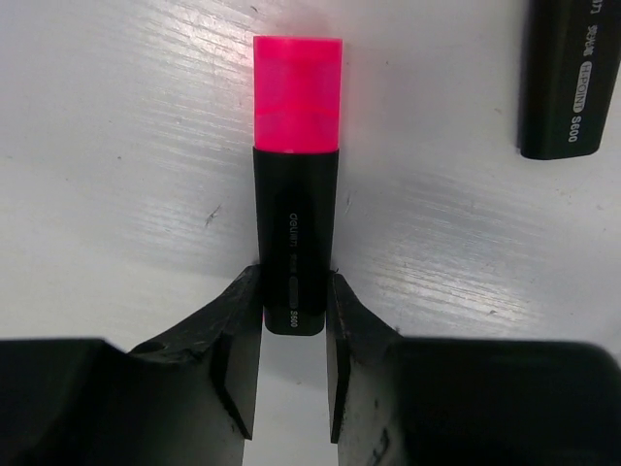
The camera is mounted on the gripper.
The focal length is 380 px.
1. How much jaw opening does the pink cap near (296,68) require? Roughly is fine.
1 inch
